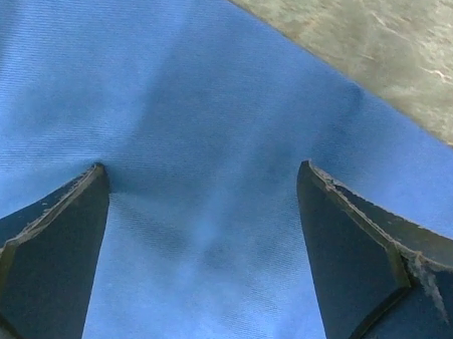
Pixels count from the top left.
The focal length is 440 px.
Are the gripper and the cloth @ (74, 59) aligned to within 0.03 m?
Nope.

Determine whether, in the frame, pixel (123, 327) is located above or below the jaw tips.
Below.

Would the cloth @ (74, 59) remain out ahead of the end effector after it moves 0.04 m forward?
Nope.

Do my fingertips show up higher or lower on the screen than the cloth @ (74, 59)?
Lower.

